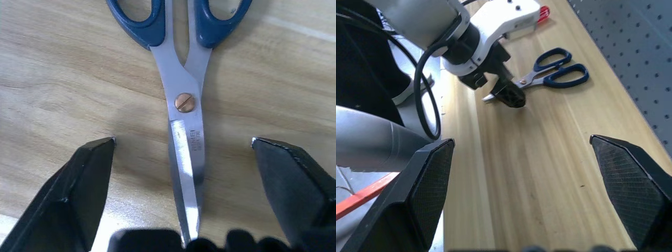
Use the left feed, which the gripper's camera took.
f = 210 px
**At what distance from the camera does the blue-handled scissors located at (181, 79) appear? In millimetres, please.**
101 mm

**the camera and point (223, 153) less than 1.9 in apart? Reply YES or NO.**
NO

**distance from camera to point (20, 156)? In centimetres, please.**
10.7 cm

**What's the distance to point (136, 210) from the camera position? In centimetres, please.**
10.7 cm

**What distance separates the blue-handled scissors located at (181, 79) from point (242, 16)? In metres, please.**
0.043 m

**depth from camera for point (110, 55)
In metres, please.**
0.109 m

